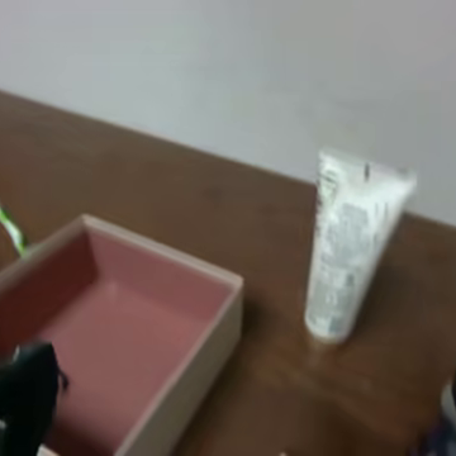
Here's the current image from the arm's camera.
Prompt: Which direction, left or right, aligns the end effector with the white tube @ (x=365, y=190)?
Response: Right!

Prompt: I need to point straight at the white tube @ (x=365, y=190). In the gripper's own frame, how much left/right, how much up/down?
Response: Shift 3.4 inches to the right and 1.3 inches down.

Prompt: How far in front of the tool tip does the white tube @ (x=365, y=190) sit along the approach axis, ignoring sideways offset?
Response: That'd be 8.9 inches.

